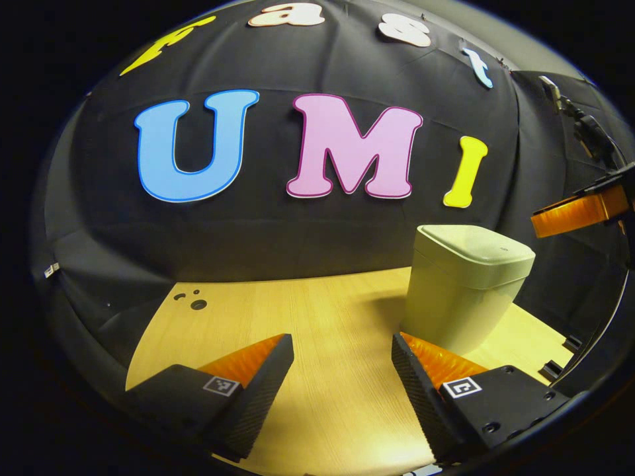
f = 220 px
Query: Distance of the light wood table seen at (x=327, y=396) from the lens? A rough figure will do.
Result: It's roughly 28 cm from the lens.
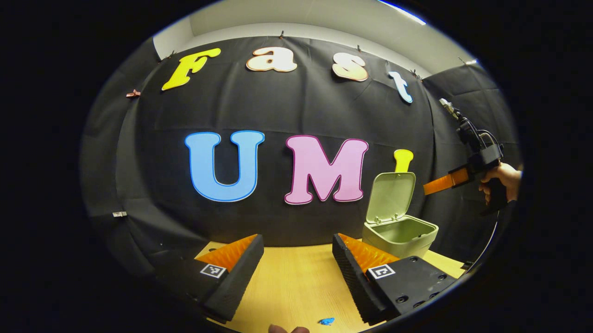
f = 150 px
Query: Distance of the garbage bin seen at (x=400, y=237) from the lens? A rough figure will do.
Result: It's roughly 42 cm from the lens.
